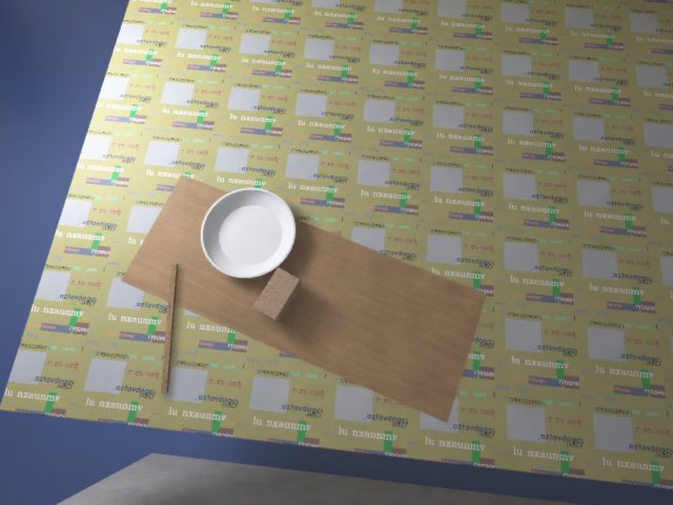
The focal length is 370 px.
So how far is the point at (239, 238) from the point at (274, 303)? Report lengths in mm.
170

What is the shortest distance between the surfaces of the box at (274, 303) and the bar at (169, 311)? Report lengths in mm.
165

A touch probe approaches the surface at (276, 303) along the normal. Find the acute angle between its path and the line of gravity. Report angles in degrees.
1

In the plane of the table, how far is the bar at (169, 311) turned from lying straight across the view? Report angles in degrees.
88

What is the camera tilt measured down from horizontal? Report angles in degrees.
75

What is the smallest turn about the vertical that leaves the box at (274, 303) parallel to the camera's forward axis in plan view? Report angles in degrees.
31

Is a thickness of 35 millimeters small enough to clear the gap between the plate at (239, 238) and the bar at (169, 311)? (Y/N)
Y.

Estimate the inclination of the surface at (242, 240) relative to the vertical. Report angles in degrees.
90

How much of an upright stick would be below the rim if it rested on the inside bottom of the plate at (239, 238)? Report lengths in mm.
23

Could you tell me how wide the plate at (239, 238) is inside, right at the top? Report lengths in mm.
184

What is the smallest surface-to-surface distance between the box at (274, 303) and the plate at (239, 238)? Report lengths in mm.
7

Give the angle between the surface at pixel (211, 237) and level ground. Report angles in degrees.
36

